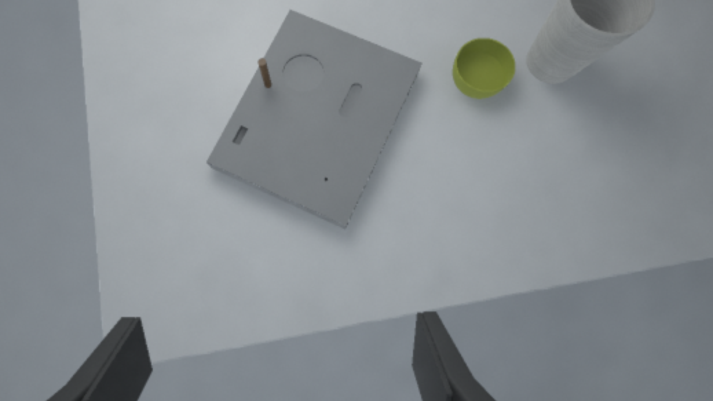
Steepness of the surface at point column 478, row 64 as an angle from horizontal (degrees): 0
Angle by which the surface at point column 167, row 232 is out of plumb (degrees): 90
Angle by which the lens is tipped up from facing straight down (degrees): 15
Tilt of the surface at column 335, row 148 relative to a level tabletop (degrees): 0
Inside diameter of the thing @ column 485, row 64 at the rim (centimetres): 6.0
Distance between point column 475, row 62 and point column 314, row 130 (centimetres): 19.9
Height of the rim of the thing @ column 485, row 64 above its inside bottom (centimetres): 1.9
